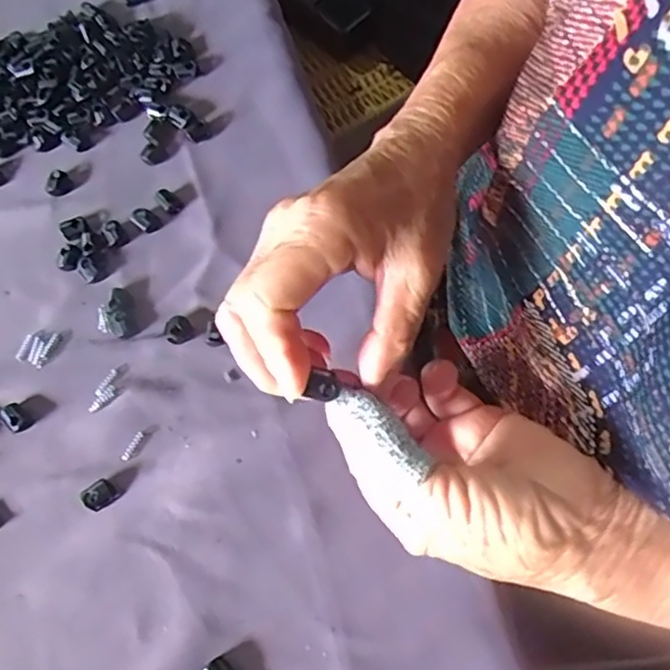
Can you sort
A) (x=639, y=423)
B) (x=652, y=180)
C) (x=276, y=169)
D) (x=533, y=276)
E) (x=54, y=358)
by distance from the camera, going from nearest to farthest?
(x=652, y=180) → (x=639, y=423) → (x=533, y=276) → (x=54, y=358) → (x=276, y=169)

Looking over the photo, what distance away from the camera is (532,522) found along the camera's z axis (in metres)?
0.234

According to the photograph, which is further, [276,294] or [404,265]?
[404,265]

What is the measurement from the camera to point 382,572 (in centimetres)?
30.7

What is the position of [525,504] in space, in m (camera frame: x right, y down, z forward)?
(0.070, 0.063, 0.237)

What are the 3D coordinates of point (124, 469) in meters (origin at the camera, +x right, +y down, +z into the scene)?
(-0.109, 0.069, 0.331)

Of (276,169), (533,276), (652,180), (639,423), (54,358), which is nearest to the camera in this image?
(652,180)

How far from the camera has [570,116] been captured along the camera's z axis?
22.7cm

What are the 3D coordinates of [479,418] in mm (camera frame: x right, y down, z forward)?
(65, 38, 291)

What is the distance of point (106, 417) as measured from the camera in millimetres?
340

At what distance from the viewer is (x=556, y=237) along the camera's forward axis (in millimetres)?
268

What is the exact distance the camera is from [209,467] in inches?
12.73

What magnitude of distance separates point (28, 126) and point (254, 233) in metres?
0.164

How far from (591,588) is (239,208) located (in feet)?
0.886

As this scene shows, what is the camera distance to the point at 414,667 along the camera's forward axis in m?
0.289

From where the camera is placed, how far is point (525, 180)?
26.7cm

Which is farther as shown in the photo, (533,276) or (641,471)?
(533,276)

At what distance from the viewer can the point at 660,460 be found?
0.233 m

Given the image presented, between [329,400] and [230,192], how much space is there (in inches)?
7.19

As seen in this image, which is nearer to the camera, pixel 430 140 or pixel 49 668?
pixel 430 140

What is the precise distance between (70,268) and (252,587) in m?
0.205

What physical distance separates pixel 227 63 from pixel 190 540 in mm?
294

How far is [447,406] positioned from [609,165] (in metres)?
0.126
